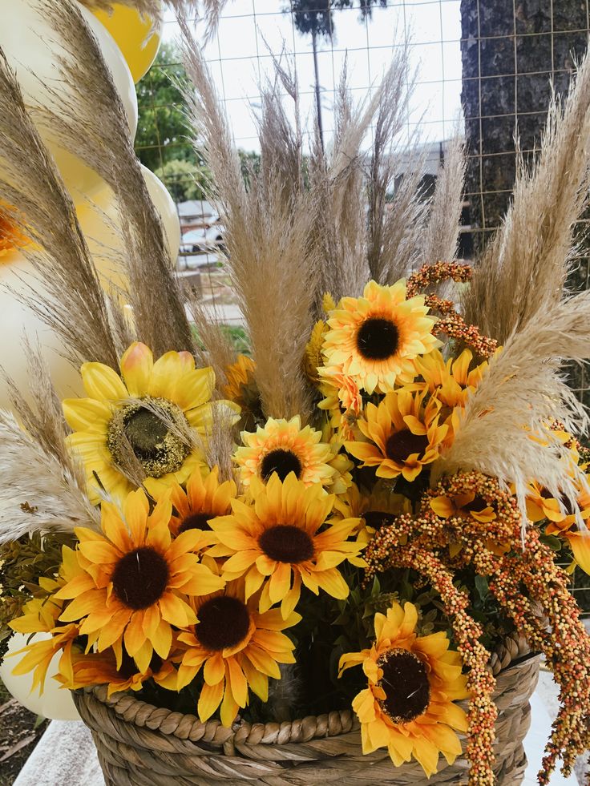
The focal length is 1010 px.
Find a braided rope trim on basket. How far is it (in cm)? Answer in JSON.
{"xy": [263, 730], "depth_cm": 83.2}
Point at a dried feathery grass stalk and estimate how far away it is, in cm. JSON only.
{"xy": [259, 251], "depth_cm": 89.7}
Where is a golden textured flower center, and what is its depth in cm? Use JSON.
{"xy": [149, 436], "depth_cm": 95.5}
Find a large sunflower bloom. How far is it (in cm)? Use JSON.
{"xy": [135, 580], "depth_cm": 84.6}
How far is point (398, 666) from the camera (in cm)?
85.2
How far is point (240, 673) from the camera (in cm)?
84.9
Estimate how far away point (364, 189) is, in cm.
107.5
